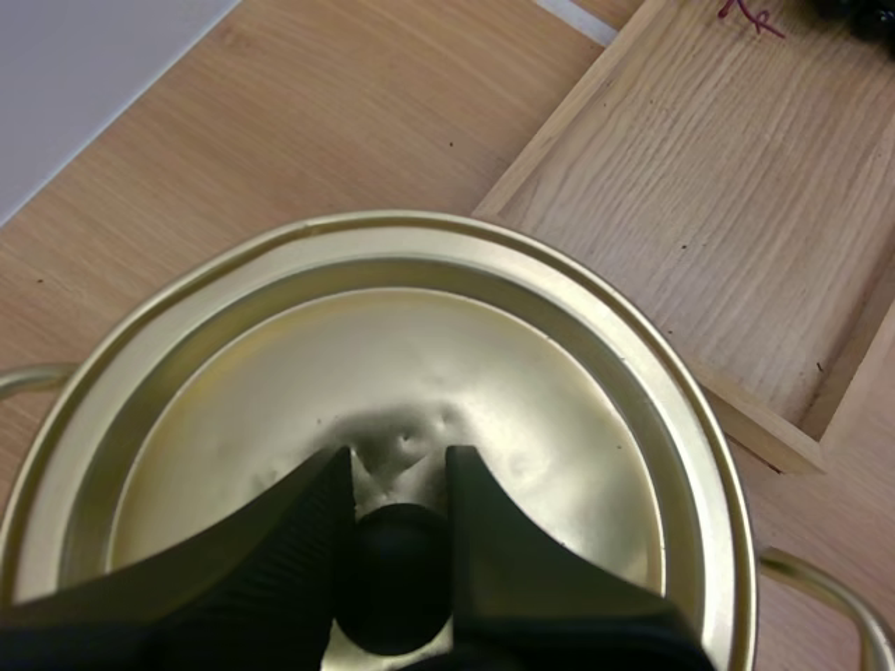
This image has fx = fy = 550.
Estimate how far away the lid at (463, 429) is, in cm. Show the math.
Real size ≈ 16.4 cm
Edges: (63, 393), (728, 454)
Apparent size = √((728 - 63)² + (454 - 393)²) = 668 px
Depth = focal length × real size / apparent size = 550 × 16.4 / 668 = 13.5 cm
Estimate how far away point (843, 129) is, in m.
0.247
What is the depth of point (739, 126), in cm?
24.2
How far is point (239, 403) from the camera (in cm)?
13.8
